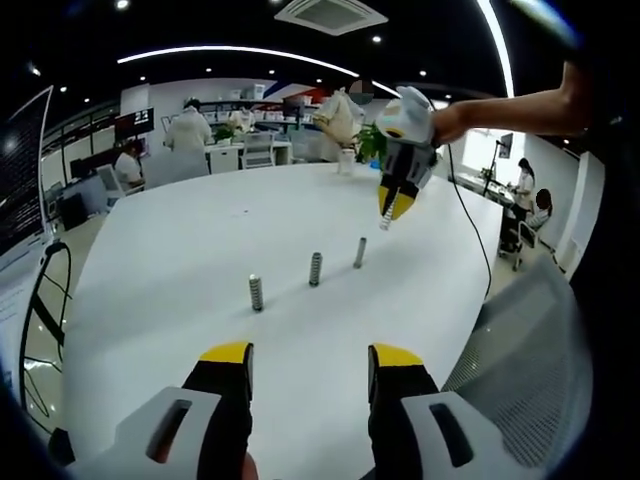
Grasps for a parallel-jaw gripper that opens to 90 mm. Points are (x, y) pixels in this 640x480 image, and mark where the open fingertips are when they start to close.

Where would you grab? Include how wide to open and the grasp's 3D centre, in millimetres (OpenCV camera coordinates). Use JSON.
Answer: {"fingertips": [[304, 275], [325, 267]], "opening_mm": 39, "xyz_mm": [1, 33, 324]}

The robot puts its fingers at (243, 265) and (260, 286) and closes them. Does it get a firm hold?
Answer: No

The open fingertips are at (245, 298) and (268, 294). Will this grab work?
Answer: Yes

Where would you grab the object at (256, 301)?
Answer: [[239, 302], [273, 288]]

